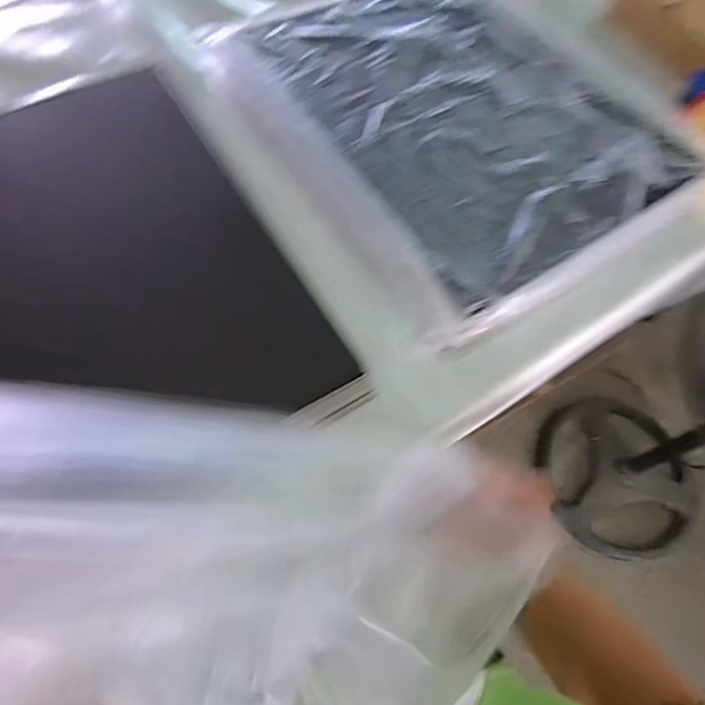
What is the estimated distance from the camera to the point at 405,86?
1.949 feet

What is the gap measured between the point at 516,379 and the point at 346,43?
49.3 centimetres

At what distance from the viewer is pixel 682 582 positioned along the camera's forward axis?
122.2 centimetres

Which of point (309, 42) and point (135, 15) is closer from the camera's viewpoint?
point (309, 42)

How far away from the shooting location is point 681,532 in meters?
1.232

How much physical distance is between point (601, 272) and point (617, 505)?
36.44 inches

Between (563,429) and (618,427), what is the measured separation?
16.2cm

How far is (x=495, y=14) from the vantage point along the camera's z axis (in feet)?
2.142

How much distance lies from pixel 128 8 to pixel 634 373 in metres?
1.555

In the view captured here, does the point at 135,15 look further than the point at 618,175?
Yes

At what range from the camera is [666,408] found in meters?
1.373

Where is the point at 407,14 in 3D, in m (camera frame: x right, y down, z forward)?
(0.078, -0.477, 0.658)

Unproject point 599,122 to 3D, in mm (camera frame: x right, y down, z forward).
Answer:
(296, -276, 560)

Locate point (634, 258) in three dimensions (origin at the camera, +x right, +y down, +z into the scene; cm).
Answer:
(31.8, -10.6, 53.3)

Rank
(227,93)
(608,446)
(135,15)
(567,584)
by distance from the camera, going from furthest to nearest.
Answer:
(608,446) → (135,15) → (227,93) → (567,584)

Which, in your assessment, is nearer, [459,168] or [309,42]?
[459,168]

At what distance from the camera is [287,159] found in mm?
540

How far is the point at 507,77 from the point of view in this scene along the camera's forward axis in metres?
0.597

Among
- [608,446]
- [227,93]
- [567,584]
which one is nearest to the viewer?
[567,584]

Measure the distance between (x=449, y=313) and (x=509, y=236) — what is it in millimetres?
120

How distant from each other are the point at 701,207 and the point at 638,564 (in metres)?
1.102

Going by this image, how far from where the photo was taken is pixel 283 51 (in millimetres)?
614

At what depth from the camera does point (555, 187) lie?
0.523 meters
